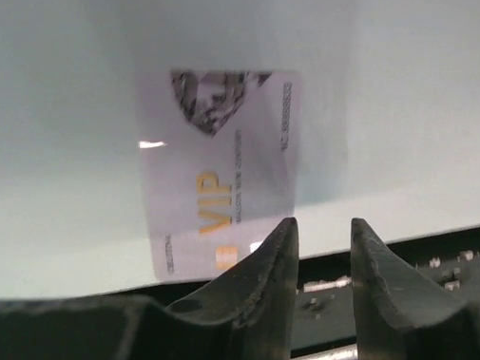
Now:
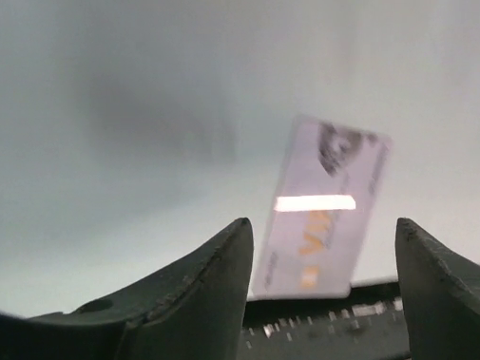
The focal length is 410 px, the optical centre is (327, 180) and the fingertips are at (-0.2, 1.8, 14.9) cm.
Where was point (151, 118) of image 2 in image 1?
out of view
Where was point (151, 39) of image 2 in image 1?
out of view
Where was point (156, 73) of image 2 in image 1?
out of view
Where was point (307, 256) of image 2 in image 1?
[213, 235]
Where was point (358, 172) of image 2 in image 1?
[255, 124]
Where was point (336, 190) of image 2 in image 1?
[229, 151]
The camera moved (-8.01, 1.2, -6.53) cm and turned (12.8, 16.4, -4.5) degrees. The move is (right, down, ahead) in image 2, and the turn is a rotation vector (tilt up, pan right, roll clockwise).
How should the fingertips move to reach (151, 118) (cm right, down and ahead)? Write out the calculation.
In image 1: out of view, so can't triangulate
Depth ≈ 14.6 cm
Right of the camera = (x − centre x) × depth ÷ focal length = (151 − 327) × 14.6 ÷ 410 = -6.3 cm
Down from the camera = (y − centre y) × depth ÷ focal length = (118 − 180) × 14.6 ÷ 410 = -2.2 cm
From the fingertips = (right, down, depth) − fingertips = (-6.3, -2.2, 14.6) − (-0.2, 1.8, 14.9) = (-6.1, -4.0, -0.3) cm
Between the fingers? no
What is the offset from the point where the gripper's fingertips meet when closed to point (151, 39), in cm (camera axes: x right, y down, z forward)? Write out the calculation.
In image 1: out of view, so can't triangulate
Depth ≈ 13.9 cm
Right of the camera = (x − centre x) × depth ÷ focal length = (151 − 327) × 13.9 ÷ 410 = -6.0 cm
Down from the camera = (y − centre y) × depth ÷ focal length = (39 − 180) × 13.9 ÷ 410 = -4.8 cm
From the fingertips = (right, down, depth) − fingertips = (-6.0, -4.8, 13.9) − (-0.2, 1.8, 14.9) = (-5.8, -6.6, -1.0) cm
Between the fingers? no
